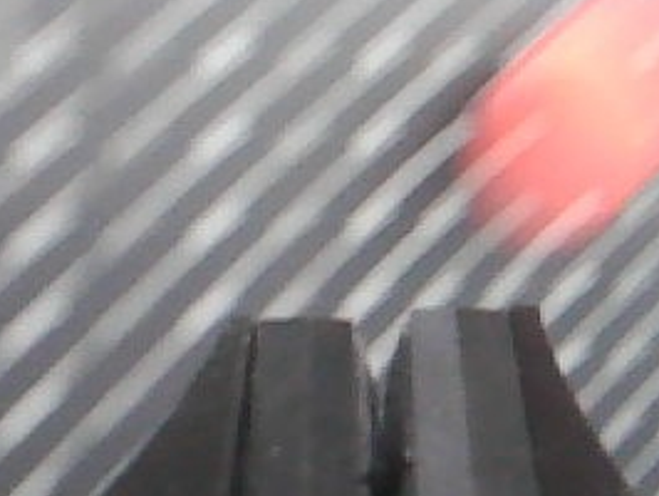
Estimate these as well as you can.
Measured in 3D, the distance from the spot at pixel (x=580, y=137) to the spot at pixel (x=427, y=97) is 3.2 cm.
In camera coordinates, the spot at pixel (x=380, y=229) has a depth of 23.6 cm.
The estimated depth of the spot at pixel (x=580, y=137) from the camera is 23.7 cm.
The distance from the camera to the spot at pixel (x=139, y=179) is 21.7 cm.
Judging by eye, the spot at pixel (x=305, y=465) is 9.3 cm from the camera.
The range from the camera to the spot at pixel (x=427, y=97) is 23.3 cm.
The photo places the spot at pixel (x=422, y=236) at a depth of 23.9 cm.
The spot at pixel (x=380, y=229) lies at a distance from the spot at pixel (x=628, y=145) of about 5.3 cm.
